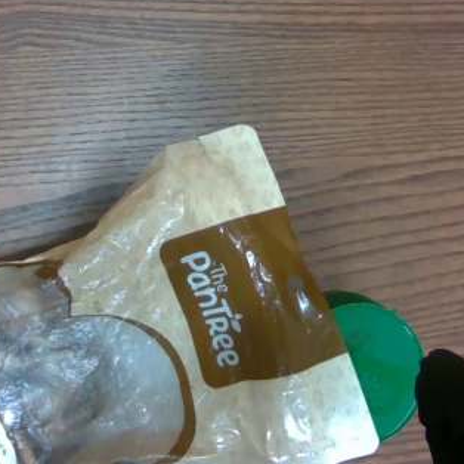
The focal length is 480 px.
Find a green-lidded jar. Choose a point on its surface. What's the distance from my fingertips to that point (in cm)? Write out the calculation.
Where the fingertips would meet: at (188, 372), depth ≈ 9.5 cm
Green-lidded jar: at (381, 343), depth ≈ 21.0 cm
Ahead = object depth − fingertip depth = 21.0 − 9.5 = 11.5 cm
Right of the fingertips ≈ 8.5 cm
Down from the fingertips ≈ 3.0 cm
Straight-line distance = √(ahead² + right² + down²) = √(11.5² + 8.5² + 3.0²) = 14.6 cm
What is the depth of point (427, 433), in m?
0.09
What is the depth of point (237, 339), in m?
0.21
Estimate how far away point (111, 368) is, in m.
0.23
